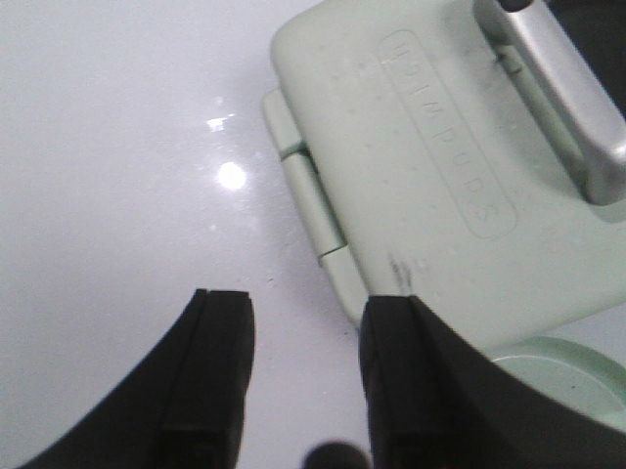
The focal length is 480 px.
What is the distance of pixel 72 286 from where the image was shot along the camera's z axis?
398mm

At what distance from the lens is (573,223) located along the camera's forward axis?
0.260 meters

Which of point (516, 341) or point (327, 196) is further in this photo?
point (327, 196)

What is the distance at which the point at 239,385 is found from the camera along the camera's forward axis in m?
0.086

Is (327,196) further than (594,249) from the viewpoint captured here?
Yes

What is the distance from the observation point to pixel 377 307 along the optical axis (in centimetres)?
10.8

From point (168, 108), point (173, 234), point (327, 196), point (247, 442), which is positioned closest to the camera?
point (327, 196)

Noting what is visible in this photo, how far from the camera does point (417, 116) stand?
299 mm

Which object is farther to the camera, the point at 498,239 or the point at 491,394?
the point at 498,239

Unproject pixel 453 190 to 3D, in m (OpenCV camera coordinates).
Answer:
(0.082, -0.013, 0.282)

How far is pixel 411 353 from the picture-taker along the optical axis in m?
0.093

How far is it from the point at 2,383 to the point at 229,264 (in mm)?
197

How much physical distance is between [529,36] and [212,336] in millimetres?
240

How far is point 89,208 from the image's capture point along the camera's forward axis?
1.381ft

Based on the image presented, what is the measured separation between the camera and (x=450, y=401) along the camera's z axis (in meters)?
0.078

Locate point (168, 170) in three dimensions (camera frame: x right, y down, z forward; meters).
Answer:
(-0.129, -0.038, 0.428)

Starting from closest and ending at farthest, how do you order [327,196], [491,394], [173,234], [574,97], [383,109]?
[491,394] → [574,97] → [383,109] → [327,196] → [173,234]

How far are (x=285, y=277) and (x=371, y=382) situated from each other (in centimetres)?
29.8

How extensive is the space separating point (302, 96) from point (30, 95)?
0.301 meters

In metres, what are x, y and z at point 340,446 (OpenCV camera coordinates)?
(0.019, 0.167, 0.346)

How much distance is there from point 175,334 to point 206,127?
36.9 cm

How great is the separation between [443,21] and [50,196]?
35.4cm

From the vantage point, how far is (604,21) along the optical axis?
381 mm
